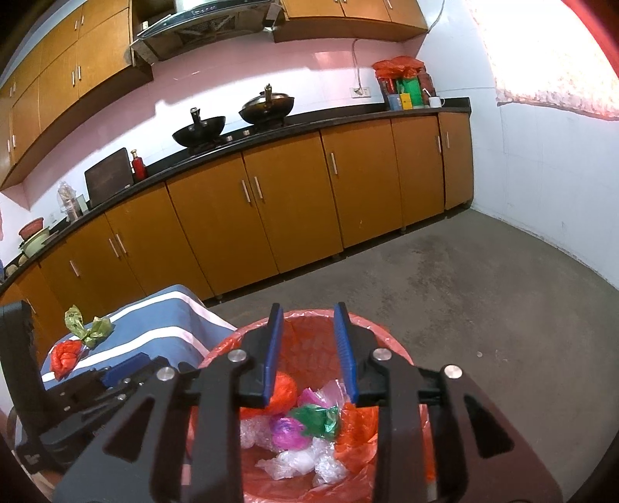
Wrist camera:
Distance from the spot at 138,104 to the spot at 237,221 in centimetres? 119.2 cm
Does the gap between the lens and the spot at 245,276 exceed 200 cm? no
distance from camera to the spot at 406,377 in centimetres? 6.6 cm
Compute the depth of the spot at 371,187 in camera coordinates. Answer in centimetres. 119.5 cm
